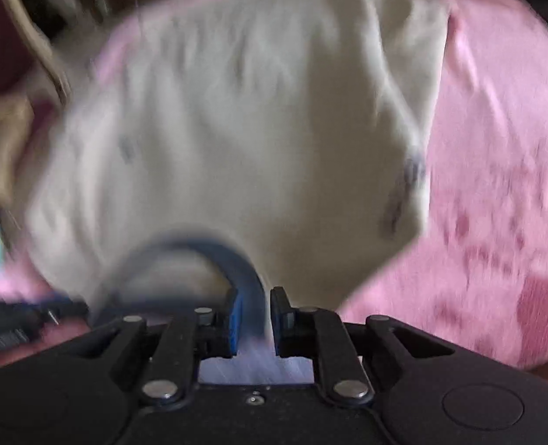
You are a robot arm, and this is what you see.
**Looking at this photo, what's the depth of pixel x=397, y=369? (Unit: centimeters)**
Somewhere near 6.3 centimeters.

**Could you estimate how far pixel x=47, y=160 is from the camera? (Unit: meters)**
The camera is 0.404 meters from pixel x=47, y=160.

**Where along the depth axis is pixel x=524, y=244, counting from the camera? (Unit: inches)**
About 6.2 inches from the camera.

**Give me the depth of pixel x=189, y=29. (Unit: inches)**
I'd estimate 16.6 inches.

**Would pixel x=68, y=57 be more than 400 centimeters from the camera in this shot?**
No.

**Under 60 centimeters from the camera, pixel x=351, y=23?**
Yes.

